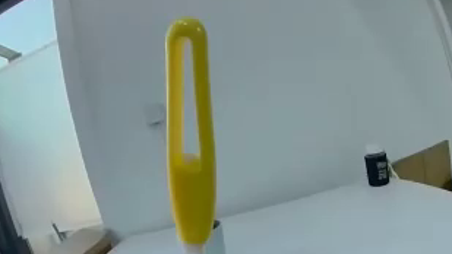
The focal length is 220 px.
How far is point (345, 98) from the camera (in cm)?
88.4
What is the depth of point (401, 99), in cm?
88.7
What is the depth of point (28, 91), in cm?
120.3
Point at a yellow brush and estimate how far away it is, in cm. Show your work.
Pixel: (190, 175)
Edges: (171, 209), (214, 209)
Apparent span = 214 − 171 = 43 px
Real span ≈ 2.0 cm
Depth = focal length × real span / apparent span = 220 × 2.0 / 43 = 10.2 cm
